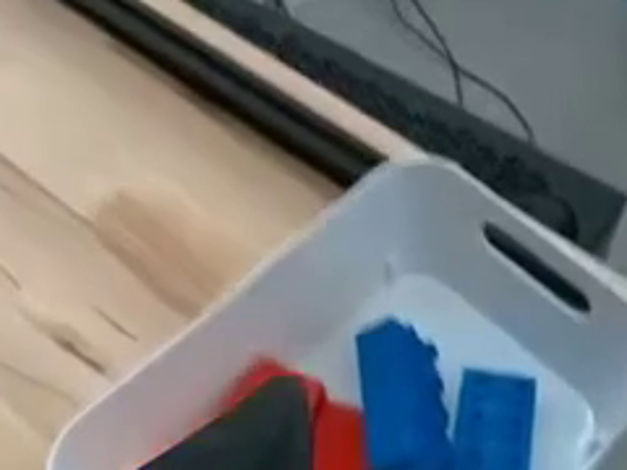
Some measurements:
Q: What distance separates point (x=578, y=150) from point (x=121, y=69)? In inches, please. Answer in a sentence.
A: The distance of point (x=578, y=150) from point (x=121, y=69) is about 45.7 in.
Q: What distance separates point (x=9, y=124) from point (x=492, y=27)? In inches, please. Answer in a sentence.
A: The distance of point (x=9, y=124) from point (x=492, y=27) is about 53.8 in.
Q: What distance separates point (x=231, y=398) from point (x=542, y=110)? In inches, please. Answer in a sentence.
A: The distance of point (x=231, y=398) from point (x=542, y=110) is about 52.1 in.
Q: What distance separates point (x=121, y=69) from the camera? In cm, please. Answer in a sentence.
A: Relative to the camera, point (x=121, y=69) sits at a depth of 50.3 cm.
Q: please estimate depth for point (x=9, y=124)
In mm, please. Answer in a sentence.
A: Point (x=9, y=124) is at a depth of 486 mm.
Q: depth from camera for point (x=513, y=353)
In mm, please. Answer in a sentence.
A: Seen from the camera, point (x=513, y=353) lies at a depth of 380 mm.
